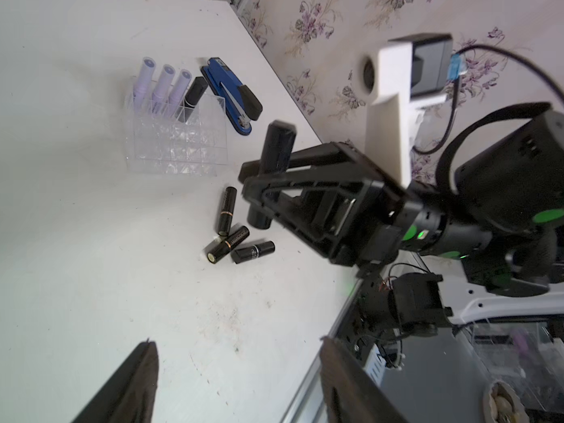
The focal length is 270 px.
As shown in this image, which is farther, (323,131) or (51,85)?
(323,131)

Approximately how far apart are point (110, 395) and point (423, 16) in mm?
776

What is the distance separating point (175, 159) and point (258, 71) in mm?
371

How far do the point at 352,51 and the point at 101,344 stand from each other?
0.76 metres

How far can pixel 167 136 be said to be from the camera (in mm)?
405

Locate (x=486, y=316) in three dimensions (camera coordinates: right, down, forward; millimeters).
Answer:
(278, 135, 432)

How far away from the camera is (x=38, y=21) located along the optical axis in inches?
13.17

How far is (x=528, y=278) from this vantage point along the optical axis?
248 millimetres

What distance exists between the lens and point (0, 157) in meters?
0.26

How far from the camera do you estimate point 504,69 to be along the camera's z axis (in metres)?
0.59

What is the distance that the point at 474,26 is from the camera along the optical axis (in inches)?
23.12

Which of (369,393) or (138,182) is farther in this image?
(138,182)

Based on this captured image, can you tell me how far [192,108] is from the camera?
388mm

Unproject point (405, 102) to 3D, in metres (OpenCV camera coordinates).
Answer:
(0.073, -0.062, 0.175)

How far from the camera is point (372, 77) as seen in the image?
0.583 feet

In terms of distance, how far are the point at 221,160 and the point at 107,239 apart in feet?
0.75

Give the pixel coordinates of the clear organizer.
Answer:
(177,149)

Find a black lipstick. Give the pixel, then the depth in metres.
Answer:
[278, 144], 0.183 metres

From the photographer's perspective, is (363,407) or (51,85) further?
(51,85)
